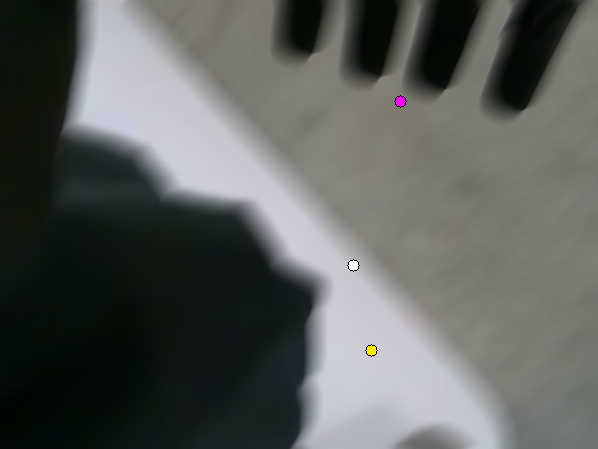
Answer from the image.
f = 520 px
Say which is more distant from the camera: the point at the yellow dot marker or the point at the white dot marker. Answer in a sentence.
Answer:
In this photo, of the point at the yellow dot marker and the point at the white dot marker, the more distant one is the point at the white dot marker.
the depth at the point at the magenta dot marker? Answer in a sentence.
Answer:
The point at the magenta dot marker lies at roughly 59.0 cm from the camera.
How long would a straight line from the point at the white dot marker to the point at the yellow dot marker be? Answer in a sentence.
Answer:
The straight-line distance between the point at the white dot marker and the point at the yellow dot marker is 12.6 cm.
